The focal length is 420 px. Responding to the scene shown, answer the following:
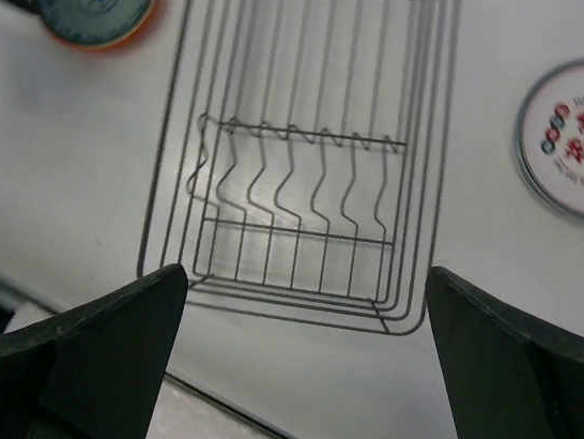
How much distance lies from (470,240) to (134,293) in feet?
1.332

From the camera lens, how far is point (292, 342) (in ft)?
1.485

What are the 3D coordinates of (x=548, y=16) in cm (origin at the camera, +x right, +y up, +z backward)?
(29.8, 23.7, -46.6)

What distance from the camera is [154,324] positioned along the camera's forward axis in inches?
4.92

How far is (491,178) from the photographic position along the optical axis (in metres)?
0.450

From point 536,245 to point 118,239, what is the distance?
46.5 centimetres

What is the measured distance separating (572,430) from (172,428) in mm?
465

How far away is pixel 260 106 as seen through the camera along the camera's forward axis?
1.602 ft

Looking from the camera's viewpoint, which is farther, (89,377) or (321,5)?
(321,5)

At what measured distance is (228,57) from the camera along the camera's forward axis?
503 mm

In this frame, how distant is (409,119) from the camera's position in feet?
1.533

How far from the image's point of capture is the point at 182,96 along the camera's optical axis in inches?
19.85

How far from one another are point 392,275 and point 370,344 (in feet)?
0.251

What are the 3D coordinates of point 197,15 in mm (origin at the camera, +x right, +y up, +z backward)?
(-114, 247, -516)

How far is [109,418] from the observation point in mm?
100

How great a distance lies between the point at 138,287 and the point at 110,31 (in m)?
0.487

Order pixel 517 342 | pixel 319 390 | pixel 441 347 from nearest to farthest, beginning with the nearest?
pixel 517 342
pixel 441 347
pixel 319 390

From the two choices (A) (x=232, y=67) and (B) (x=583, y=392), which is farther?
(A) (x=232, y=67)

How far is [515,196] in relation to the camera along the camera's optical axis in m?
0.444

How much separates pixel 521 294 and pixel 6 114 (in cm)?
63.2

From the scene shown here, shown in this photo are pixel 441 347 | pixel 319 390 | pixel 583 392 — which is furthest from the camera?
pixel 319 390

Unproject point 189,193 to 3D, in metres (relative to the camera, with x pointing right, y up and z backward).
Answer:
(-0.116, 0.030, -0.487)
